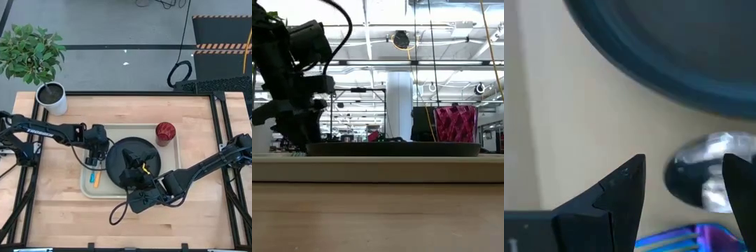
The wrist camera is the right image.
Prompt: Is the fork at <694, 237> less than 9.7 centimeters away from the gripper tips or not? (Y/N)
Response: Y.

